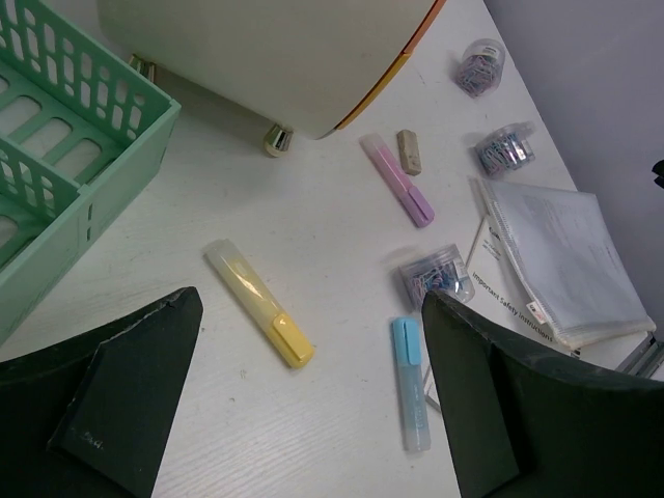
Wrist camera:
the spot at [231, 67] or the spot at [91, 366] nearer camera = The spot at [91, 366]
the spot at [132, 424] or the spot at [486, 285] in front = The spot at [132, 424]
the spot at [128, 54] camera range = 33 centimetres
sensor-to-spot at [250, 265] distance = 34 centimetres
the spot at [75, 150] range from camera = 29 centimetres
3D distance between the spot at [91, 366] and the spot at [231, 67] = 23 centimetres
